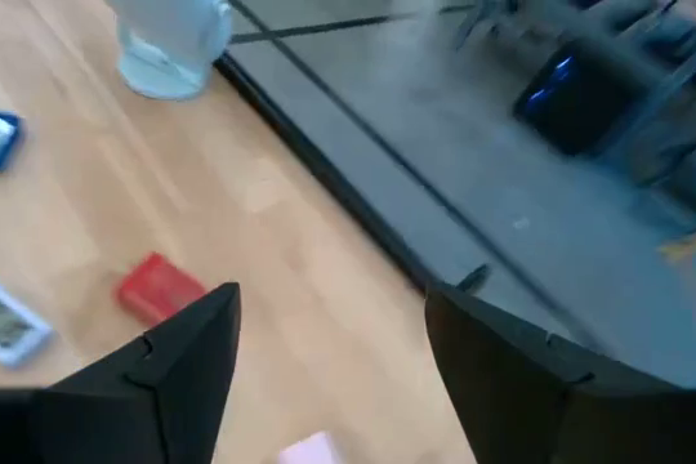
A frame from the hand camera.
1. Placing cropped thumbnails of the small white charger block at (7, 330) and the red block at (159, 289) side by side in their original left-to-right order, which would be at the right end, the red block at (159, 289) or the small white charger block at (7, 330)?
The red block.
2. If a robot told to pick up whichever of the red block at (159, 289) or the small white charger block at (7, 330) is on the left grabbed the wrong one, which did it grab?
The red block.
